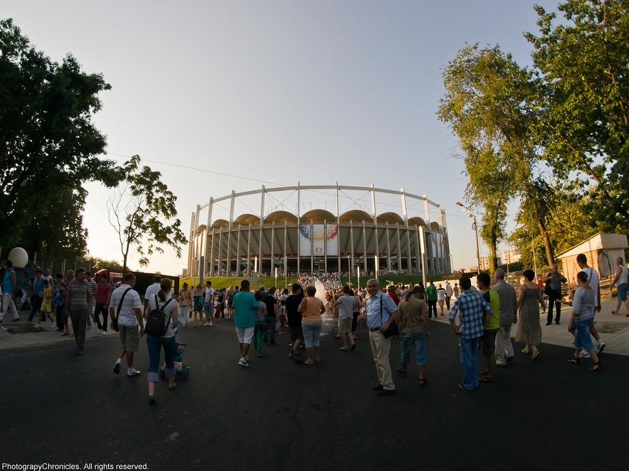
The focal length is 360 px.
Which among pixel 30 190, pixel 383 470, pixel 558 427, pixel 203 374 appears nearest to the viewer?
pixel 383 470

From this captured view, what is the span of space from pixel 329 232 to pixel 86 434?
54.5 metres

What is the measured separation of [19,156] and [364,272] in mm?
44706

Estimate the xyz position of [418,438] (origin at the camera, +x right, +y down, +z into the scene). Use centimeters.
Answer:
(107, 208, 370)

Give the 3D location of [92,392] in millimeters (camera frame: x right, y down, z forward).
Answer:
(-3318, 2352, 5360)

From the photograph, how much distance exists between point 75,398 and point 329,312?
15.7 metres

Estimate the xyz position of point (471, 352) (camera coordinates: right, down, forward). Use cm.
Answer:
(242, 181, 557)

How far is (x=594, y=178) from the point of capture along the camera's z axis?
16.6 metres

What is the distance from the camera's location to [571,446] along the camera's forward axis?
3383mm

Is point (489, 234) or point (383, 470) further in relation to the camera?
point (489, 234)

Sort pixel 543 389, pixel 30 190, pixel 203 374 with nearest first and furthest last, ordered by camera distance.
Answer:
pixel 543 389 → pixel 203 374 → pixel 30 190

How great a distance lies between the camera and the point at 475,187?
2046 centimetres

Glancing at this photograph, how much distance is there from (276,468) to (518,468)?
2.04 m

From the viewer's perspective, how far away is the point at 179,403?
4933 millimetres

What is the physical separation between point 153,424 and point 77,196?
36.4 meters

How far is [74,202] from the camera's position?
3322cm

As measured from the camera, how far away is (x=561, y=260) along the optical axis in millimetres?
25012

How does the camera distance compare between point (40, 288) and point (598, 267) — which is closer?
point (40, 288)

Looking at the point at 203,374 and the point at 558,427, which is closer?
the point at 558,427

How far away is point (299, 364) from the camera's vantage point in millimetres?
7893

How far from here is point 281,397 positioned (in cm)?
531

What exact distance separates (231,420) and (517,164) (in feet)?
64.7

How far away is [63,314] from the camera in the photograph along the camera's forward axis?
11.5 m
